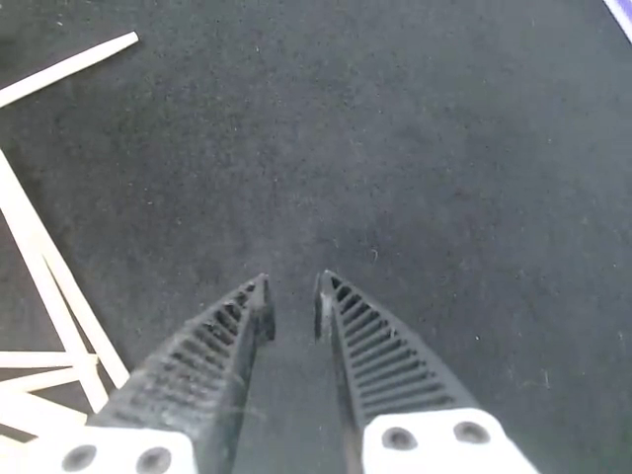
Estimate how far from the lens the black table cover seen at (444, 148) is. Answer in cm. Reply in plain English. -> Depth: 21.8cm.
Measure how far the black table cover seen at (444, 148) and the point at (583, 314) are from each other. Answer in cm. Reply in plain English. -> It comes to 9.9cm.
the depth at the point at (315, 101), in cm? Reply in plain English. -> The depth is 21.4cm.
